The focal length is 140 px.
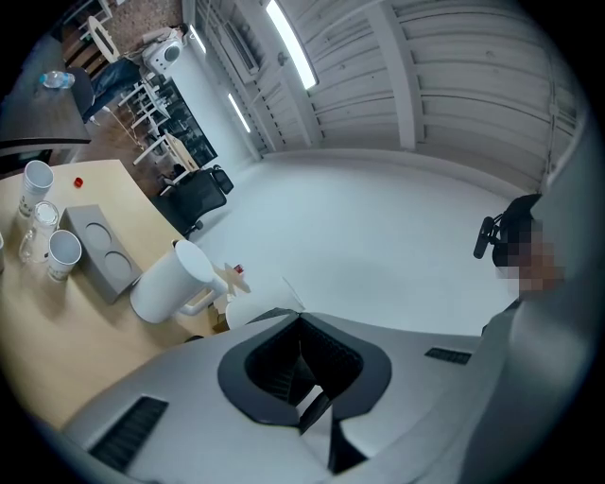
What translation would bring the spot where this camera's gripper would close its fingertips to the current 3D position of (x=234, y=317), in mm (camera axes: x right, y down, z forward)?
(-161, 136, 190)

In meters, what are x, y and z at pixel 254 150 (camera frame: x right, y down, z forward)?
(-1.462, -2.890, 4.179)

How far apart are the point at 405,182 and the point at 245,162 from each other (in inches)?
196.48

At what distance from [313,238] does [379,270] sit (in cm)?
45.7

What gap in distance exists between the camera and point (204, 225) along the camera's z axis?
81.01 inches

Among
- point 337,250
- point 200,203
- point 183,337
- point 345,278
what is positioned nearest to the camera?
point 183,337

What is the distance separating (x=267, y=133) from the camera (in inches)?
130.62

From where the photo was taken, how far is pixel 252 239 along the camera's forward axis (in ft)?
3.965

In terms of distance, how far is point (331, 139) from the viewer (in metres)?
2.208

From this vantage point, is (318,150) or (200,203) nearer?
(200,203)

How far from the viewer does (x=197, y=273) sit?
0.961 ft

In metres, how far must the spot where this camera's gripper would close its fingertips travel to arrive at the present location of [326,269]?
0.652

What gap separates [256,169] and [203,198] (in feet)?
7.451

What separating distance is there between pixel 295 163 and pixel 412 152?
190.7 cm

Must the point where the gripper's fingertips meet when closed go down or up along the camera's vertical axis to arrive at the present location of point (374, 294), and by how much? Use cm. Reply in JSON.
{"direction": "down", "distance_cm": 19.0}

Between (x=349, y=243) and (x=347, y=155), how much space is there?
1.495 metres

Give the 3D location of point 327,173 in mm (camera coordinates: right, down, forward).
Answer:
(337, -771, 1595)

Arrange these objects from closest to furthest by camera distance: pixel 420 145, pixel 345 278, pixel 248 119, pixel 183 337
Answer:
1. pixel 183 337
2. pixel 345 278
3. pixel 420 145
4. pixel 248 119

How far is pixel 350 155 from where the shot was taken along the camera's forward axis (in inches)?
65.26

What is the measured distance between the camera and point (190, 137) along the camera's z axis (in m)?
3.203

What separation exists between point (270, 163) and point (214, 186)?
2173 mm

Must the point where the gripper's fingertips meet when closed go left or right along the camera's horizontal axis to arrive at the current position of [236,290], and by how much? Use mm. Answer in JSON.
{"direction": "left", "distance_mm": 311}

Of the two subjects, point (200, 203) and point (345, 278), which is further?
point (200, 203)

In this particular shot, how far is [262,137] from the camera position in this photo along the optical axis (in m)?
4.084

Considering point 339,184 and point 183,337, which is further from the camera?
point 339,184

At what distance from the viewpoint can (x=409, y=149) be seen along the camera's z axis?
105.9cm

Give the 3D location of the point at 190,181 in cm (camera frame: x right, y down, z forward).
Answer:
(-133.2, -69.1, 144.0)
